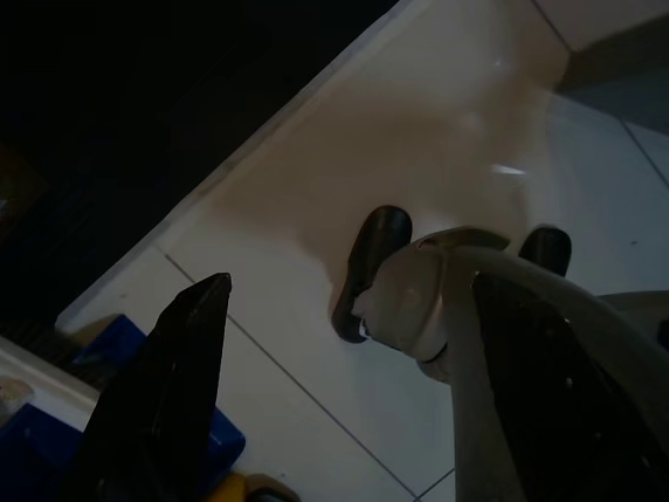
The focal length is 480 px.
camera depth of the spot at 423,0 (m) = 0.55
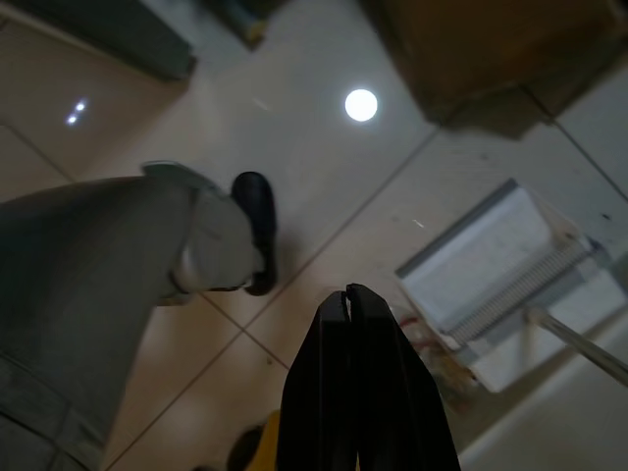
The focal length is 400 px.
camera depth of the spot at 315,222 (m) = 0.62
